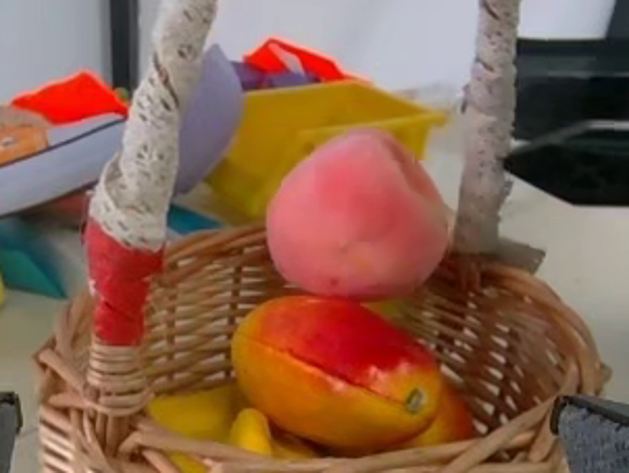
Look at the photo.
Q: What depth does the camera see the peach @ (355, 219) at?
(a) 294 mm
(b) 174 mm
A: (a)
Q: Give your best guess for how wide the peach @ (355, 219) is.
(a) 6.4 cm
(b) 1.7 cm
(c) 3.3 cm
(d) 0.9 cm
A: (a)
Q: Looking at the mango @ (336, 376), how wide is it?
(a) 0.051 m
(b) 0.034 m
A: (a)
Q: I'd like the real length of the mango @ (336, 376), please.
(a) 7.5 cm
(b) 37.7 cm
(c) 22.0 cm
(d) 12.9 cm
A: (a)
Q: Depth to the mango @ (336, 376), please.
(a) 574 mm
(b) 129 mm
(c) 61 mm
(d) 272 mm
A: (d)
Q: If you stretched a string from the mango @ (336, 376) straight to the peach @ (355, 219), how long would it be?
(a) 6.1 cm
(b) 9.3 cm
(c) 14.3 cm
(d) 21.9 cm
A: (a)
